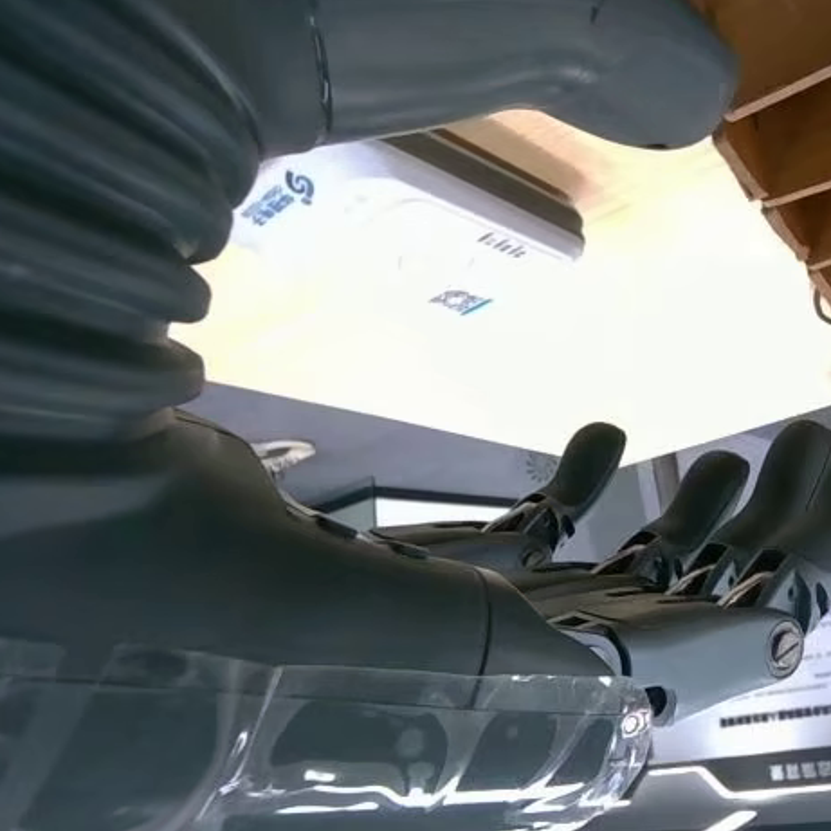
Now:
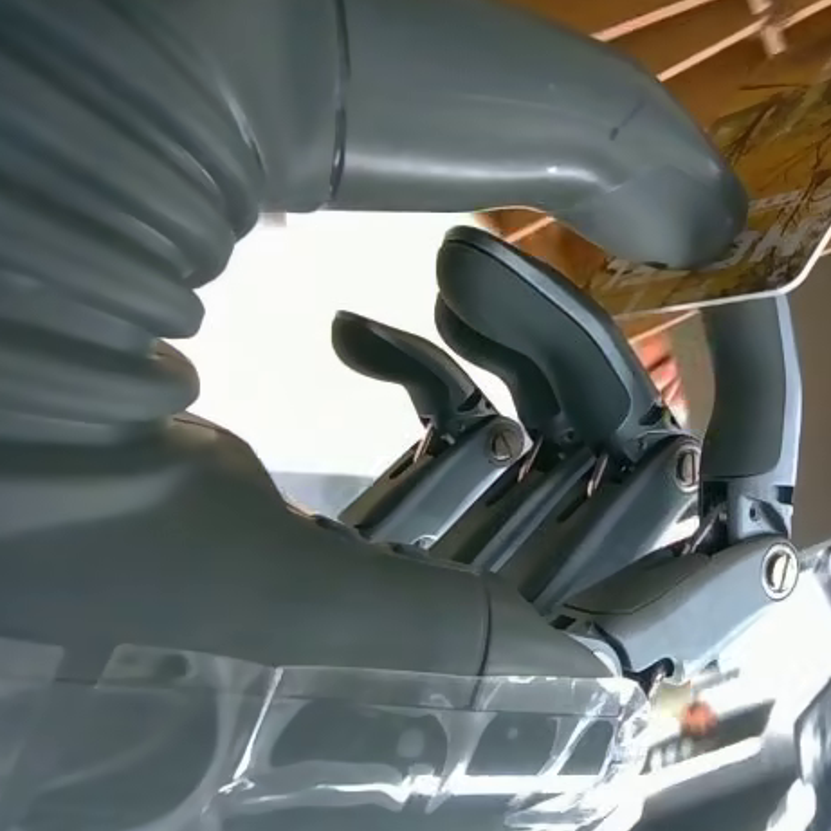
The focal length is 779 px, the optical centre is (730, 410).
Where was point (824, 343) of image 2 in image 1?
out of view
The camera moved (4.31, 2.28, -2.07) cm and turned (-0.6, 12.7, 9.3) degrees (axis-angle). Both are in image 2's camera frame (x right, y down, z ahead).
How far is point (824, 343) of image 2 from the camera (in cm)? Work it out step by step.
Match in image 1: out of view, so can't triangulate
Depth by eye ≈ 39.2 cm
